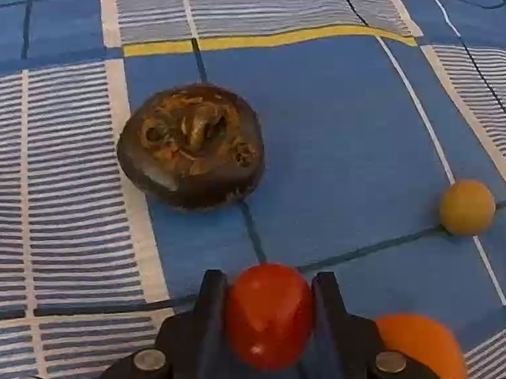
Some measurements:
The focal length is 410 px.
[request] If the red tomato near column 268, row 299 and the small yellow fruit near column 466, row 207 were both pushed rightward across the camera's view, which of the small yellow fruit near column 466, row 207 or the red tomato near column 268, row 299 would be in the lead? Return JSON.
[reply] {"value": "the small yellow fruit"}
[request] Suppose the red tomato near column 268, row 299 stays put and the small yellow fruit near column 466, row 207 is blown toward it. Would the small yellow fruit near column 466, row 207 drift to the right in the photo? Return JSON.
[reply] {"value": "no"}
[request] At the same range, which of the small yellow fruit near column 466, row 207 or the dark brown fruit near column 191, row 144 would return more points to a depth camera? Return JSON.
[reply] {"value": "the dark brown fruit"}
